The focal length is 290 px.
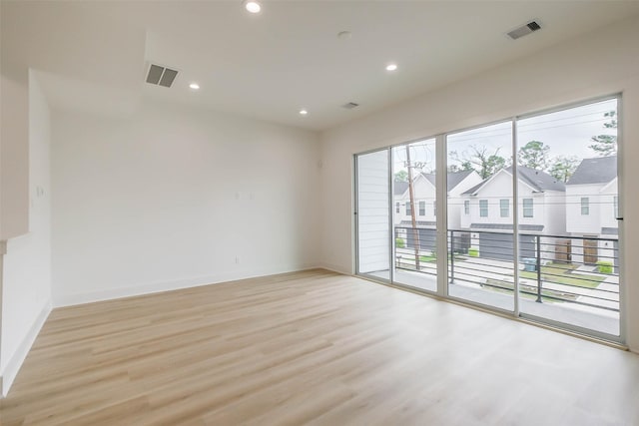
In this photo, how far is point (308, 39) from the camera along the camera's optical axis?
2.91 meters

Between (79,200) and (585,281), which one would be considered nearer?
(585,281)

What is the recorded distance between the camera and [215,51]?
3102 millimetres

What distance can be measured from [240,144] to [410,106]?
9.95 feet

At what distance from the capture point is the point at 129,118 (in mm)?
4270

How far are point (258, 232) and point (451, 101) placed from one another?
3.89 meters

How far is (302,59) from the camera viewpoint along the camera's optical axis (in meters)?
3.29

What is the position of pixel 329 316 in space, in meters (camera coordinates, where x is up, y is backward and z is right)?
(-1.23, -3.40, 0.12)

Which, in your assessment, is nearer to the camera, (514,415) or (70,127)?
(514,415)

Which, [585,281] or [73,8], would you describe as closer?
[73,8]

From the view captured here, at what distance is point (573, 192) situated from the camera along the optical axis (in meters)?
2.98

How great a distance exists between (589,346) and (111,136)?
617cm

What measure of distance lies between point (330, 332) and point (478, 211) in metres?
2.49

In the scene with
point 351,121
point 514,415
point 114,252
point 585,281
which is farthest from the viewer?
point 351,121

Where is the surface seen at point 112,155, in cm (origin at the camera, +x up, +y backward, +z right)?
(84, -418, -301)

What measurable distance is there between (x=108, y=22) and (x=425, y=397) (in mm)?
3897

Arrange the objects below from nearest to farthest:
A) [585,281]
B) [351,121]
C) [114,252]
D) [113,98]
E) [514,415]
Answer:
1. [514,415]
2. [585,281]
3. [113,98]
4. [114,252]
5. [351,121]

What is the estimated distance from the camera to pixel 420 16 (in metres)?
2.59

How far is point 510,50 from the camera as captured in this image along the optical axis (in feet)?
10.2

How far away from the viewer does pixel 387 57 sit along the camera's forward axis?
3.26 metres

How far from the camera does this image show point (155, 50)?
306 cm

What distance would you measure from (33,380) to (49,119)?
127 inches

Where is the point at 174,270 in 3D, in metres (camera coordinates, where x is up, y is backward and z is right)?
(-0.94, -4.66, -2.35)
